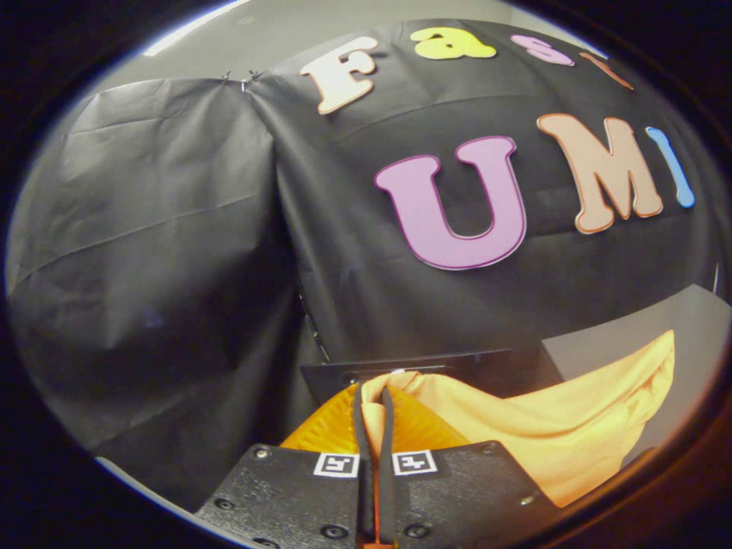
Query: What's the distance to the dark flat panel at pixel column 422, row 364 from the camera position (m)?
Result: ~0.332 m.
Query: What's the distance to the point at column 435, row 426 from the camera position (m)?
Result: ~0.085 m.
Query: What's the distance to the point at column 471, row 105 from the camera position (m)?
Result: ~0.395 m.
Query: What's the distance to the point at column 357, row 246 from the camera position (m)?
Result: ~0.617 m.
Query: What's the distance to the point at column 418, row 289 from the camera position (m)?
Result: ~0.577 m.
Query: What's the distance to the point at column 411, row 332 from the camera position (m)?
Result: ~0.602 m.
